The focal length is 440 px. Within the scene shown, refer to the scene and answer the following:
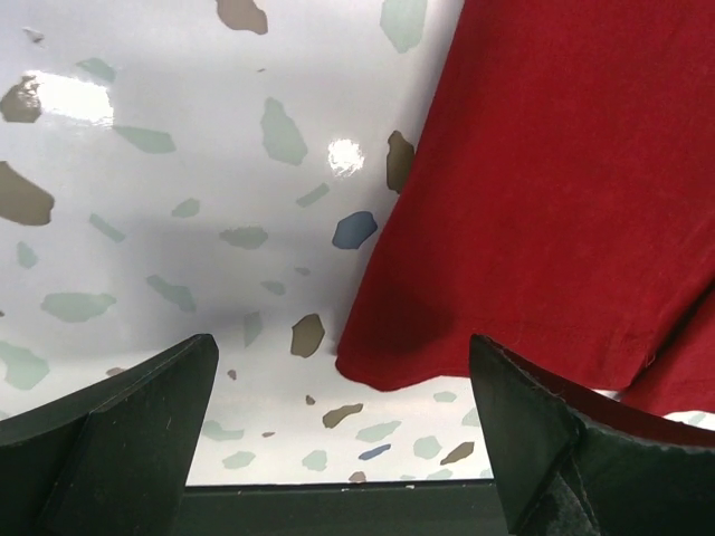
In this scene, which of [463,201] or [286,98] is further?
[463,201]

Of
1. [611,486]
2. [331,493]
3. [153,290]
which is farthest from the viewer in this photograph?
[331,493]

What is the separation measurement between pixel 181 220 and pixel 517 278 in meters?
0.119

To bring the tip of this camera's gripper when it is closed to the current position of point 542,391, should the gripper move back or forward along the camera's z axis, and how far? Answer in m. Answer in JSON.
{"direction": "back", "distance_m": 0.056}

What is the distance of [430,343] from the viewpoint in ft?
0.558

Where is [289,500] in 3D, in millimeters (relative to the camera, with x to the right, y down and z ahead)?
(-36, 110, 208)

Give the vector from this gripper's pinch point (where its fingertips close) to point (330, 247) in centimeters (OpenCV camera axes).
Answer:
(-0.3, -3.2, -0.5)

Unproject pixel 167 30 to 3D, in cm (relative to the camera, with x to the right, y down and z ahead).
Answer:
(-4.8, -5.8, 10.4)

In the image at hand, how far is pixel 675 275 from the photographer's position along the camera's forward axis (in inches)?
7.02

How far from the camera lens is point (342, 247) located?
145mm

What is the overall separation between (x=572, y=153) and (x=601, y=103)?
0.054 feet

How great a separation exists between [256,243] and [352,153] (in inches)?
1.63

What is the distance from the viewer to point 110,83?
0.107m

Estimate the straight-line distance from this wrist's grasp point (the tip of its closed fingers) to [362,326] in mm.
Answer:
14

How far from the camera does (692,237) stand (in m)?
0.169

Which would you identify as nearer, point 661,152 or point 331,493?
point 661,152

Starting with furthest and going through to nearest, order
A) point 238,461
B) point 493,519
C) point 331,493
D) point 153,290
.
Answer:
point 493,519, point 331,493, point 238,461, point 153,290

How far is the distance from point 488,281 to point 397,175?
0.185 feet

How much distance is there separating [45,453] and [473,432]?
186 millimetres

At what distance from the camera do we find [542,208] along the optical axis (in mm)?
150

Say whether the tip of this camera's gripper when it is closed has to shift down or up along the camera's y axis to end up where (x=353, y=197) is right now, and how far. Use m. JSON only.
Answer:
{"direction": "up", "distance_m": 0.048}

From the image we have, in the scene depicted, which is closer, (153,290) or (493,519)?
(153,290)

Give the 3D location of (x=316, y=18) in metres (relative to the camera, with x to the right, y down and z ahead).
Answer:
(-0.012, -0.064, 0.109)

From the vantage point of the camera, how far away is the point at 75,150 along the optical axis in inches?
4.45

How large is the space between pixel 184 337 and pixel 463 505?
185 millimetres

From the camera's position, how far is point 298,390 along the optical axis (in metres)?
0.175

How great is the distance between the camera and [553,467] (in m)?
0.084
